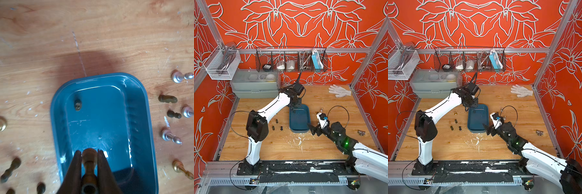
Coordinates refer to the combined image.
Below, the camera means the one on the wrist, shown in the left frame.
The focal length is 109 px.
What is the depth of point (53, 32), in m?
0.226
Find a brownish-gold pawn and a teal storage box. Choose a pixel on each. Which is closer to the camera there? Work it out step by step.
Brownish-gold pawn: at (89, 159), depth ≈ 9.0 cm
Teal storage box: at (54, 117), depth ≈ 17.2 cm
Depths: 9.0 < 17.2
Closer: brownish-gold pawn
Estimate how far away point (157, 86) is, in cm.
25.2
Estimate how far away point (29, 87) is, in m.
0.226
